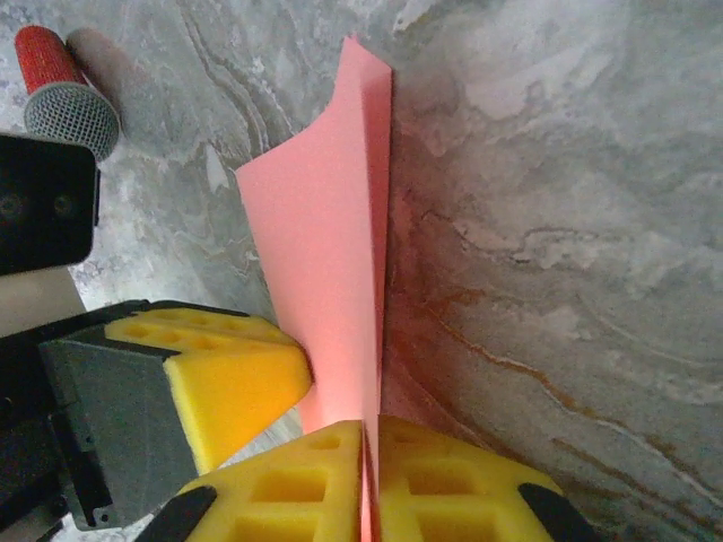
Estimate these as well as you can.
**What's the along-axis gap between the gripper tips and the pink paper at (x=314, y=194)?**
35mm

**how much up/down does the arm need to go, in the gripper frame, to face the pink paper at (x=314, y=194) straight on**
up: 43mm

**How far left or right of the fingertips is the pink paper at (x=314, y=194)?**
left: 13mm

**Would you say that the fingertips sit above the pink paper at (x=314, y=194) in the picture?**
no

